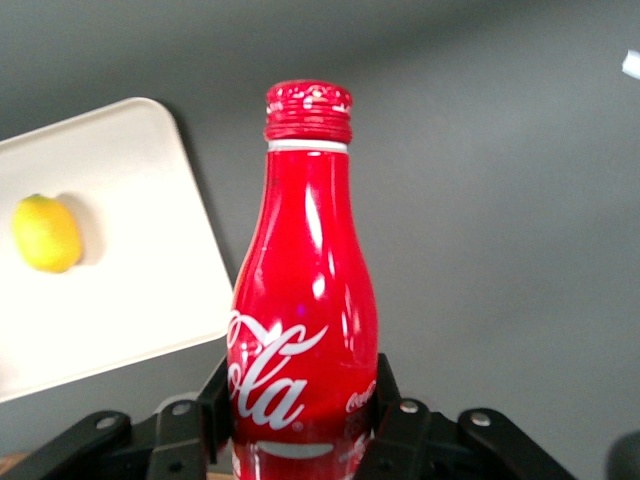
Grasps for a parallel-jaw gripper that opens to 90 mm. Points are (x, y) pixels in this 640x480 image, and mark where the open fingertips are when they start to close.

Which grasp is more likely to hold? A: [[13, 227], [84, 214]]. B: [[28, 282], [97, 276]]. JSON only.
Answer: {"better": "A", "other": "slips"}

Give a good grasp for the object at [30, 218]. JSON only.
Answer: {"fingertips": [[40, 190], [60, 277]]}

